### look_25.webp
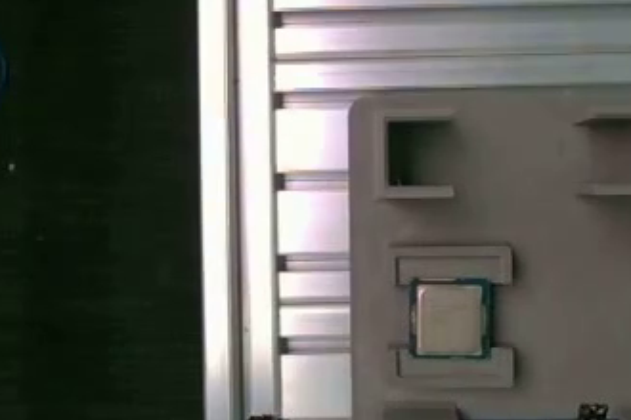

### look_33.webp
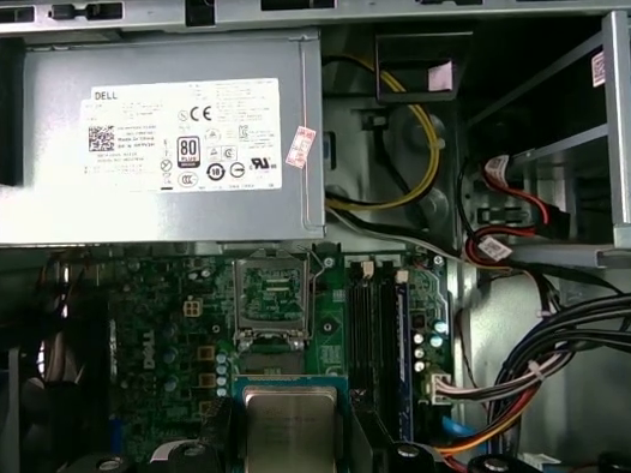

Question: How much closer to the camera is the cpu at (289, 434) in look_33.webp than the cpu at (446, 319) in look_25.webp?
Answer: 196 millimeters

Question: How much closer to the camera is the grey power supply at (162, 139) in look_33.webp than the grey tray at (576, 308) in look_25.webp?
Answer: 176 millimeters

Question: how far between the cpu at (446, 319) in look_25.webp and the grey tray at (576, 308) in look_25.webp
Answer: 64 millimeters

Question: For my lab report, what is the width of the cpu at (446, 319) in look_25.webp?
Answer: 38 millimeters

